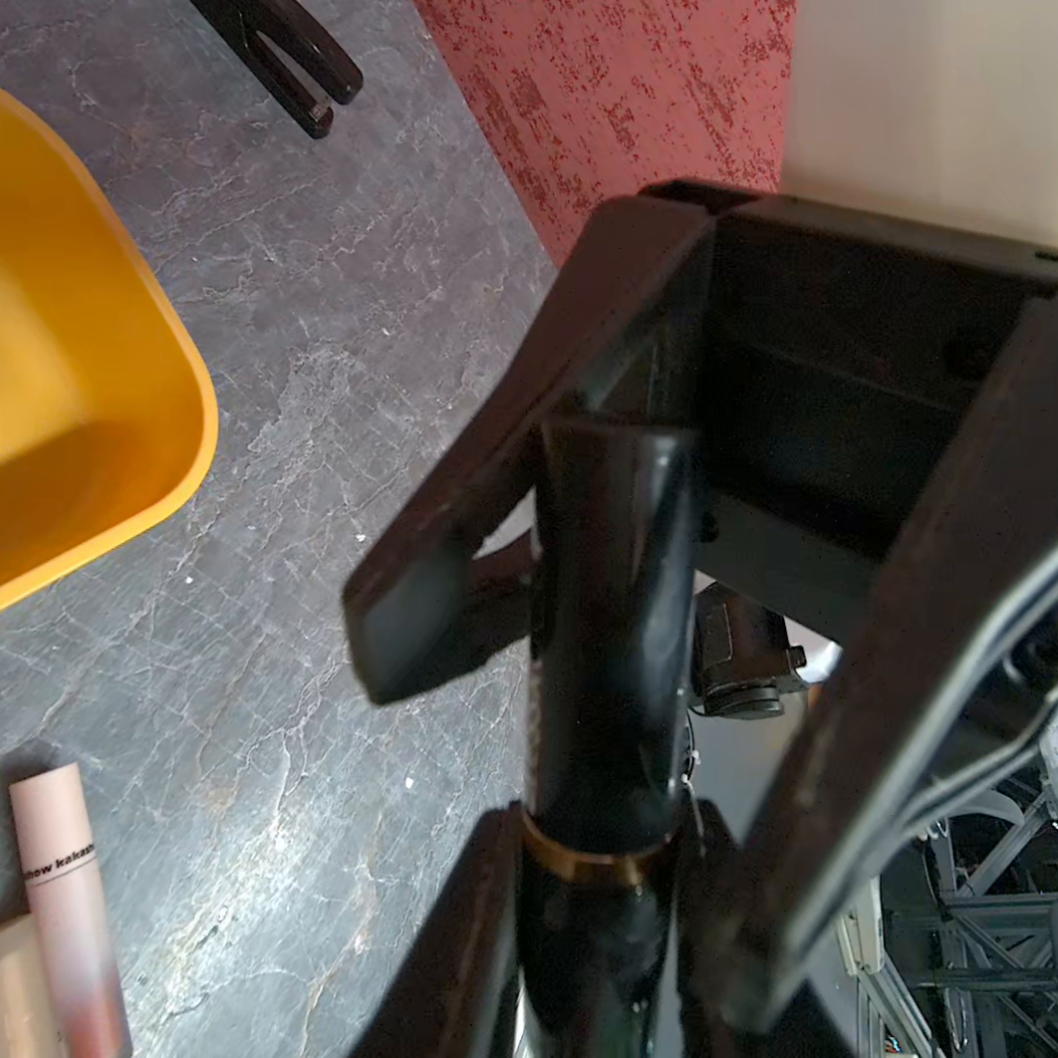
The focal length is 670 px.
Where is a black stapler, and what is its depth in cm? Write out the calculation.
Position in the image: (278, 39)
Edges: (244, 61), (302, 7)
Size in pixels = sqrt((302 - 244)^2 + (61 - 7)^2) = 79 px
Physical size ≈ 4.9 cm
Distance from the camera = focal length * physical size / size in pixels = 670 * 4.9 / 79 = 41.6 cm
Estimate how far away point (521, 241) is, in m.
0.647
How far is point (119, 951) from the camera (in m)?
0.240
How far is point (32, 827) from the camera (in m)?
0.221
